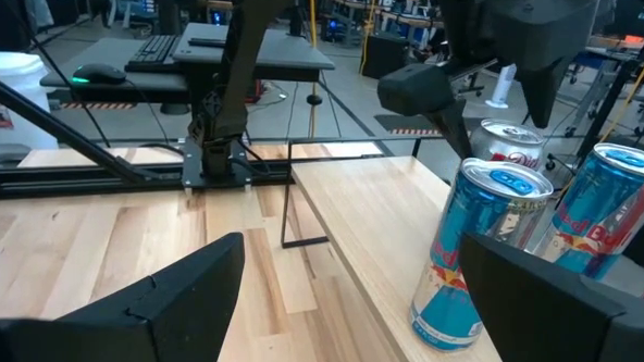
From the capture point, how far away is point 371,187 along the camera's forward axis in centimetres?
45.0

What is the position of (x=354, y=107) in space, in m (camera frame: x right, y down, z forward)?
(0.331, -0.760, 3.646)

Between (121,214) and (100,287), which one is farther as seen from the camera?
(121,214)

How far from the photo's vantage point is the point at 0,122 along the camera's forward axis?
77.89 inches

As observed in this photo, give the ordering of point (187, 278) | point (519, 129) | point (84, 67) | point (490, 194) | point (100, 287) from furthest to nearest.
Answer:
point (84, 67)
point (100, 287)
point (519, 129)
point (490, 194)
point (187, 278)

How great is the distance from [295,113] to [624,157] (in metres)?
3.122

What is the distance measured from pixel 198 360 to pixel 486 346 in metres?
0.255

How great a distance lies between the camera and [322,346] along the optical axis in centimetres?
41.0

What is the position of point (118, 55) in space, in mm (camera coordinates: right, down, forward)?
(-626, -384, 1081)

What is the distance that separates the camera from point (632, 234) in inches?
10.83

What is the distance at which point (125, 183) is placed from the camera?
622 millimetres

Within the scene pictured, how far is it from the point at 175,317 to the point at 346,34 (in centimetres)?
601.6

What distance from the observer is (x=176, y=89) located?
975mm

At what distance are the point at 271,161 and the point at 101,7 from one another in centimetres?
526.2

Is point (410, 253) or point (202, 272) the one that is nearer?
point (202, 272)

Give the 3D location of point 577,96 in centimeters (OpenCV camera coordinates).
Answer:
(307.5, -102.2, 422.7)

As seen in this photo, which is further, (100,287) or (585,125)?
(585,125)

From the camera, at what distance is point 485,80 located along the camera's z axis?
4.924 m

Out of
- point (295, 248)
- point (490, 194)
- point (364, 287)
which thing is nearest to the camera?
point (490, 194)

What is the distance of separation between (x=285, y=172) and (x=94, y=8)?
210.27 inches

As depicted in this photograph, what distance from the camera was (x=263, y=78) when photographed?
104.7 cm

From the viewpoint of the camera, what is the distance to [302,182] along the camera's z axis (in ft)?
1.452

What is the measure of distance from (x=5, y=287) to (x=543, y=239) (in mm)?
600
